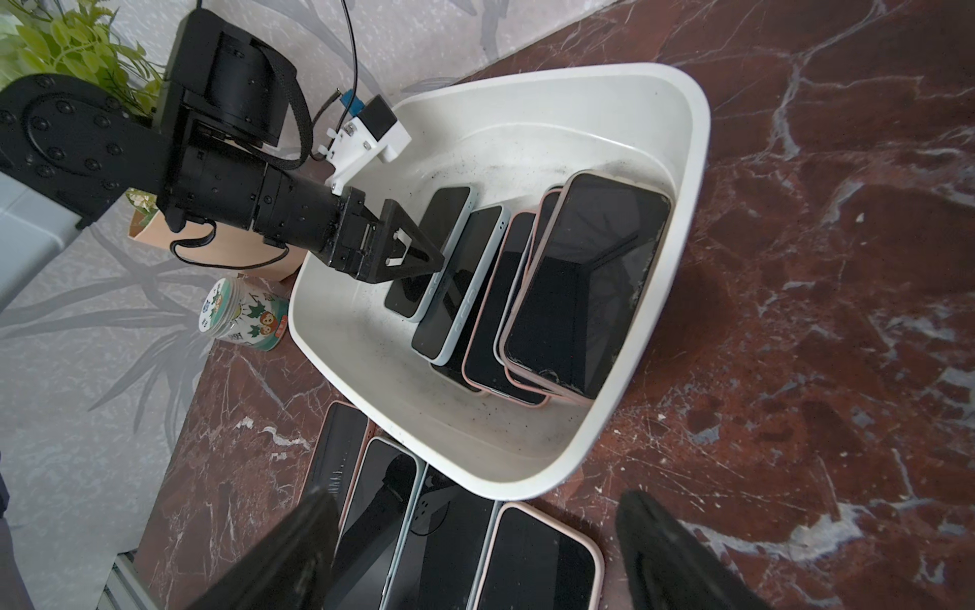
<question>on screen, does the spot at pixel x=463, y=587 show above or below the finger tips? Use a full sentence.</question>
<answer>The spot at pixel x=463, y=587 appears below the finger tips in the image.</answer>
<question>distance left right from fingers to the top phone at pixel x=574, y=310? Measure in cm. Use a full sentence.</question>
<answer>The arm's lateral step to align the jaws with the top phone at pixel x=574, y=310 is 6.7 centimetres to the right.</answer>
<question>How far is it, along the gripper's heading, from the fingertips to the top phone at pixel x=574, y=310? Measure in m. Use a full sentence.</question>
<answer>Looking down the gripper's axis, the fingertips are behind the top phone at pixel x=574, y=310 by 0.152 metres.</answer>
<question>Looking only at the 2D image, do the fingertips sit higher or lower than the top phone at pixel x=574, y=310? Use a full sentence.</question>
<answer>In the 2D image, the fingertips appear lower than the top phone at pixel x=574, y=310.</answer>
